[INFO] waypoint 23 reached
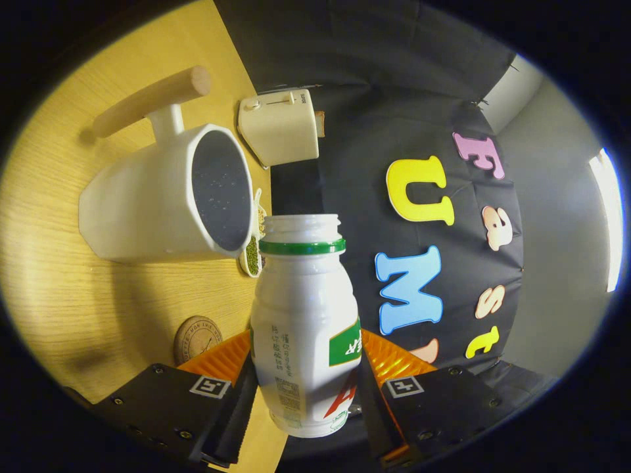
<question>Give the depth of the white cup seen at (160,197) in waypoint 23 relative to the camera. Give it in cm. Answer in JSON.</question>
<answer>{"value_cm": 7.1}</answer>
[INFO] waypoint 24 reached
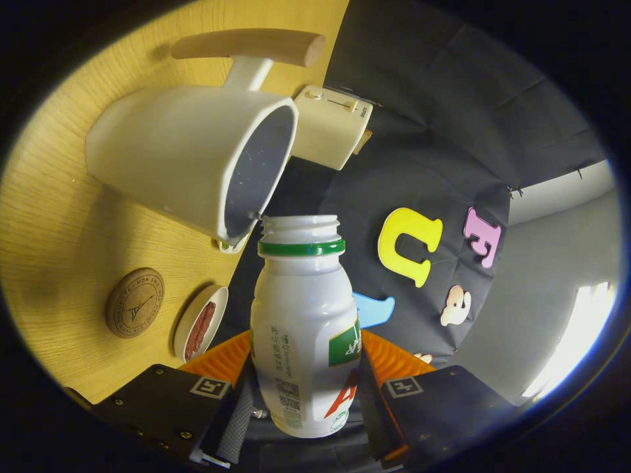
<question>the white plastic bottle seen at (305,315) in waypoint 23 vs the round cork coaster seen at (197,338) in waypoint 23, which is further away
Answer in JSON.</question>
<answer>{"value": "round cork coaster"}</answer>
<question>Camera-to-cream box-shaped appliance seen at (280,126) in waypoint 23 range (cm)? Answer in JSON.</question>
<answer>{"value_cm": 38.4}</answer>
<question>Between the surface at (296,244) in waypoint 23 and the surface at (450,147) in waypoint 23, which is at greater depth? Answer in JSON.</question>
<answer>{"value": "surface at (450,147) in waypoint 23"}</answer>
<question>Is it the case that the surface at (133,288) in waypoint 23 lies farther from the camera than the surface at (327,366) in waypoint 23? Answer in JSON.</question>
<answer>{"value": true}</answer>
